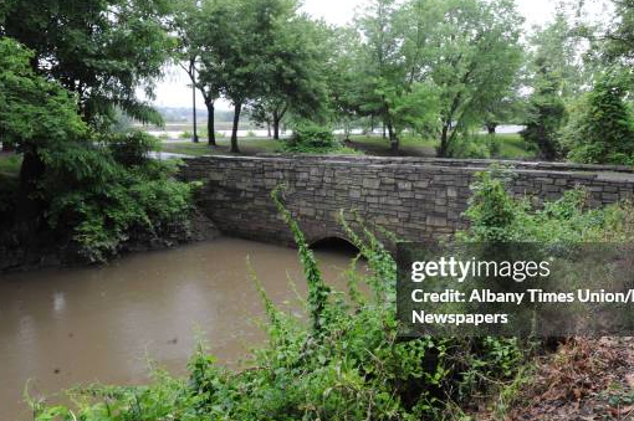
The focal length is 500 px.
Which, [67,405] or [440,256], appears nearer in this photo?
[440,256]

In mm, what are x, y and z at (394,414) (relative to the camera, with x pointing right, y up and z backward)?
(463, -1212, -2948)

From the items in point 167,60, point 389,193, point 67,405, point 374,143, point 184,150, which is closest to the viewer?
point 67,405

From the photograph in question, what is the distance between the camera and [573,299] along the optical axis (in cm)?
332

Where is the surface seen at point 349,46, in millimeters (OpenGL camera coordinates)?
(1362, 6765, -20312)

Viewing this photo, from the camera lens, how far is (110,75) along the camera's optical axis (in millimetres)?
11156

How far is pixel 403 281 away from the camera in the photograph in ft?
11.4

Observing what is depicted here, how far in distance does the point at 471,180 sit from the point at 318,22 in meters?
14.6

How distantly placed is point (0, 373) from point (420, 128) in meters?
17.0

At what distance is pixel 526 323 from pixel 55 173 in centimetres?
1004

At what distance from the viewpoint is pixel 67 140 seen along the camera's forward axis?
32.8 ft

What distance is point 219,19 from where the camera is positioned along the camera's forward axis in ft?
54.5

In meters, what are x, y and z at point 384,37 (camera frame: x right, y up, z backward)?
(2.60, 6.63, -18.88)

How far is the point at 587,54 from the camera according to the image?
1150 cm

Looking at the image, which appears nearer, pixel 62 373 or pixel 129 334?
pixel 62 373

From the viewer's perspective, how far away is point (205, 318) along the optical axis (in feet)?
26.0

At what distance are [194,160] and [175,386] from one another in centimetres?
1128

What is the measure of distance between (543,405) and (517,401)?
6.1 inches

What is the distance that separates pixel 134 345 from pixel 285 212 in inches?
169

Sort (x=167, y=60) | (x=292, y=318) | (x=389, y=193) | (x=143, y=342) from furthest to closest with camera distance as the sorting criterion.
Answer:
(x=167, y=60) → (x=389, y=193) → (x=143, y=342) → (x=292, y=318)

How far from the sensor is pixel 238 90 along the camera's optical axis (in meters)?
17.1

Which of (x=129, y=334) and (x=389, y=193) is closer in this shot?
(x=129, y=334)

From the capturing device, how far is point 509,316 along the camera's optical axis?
10.9 feet
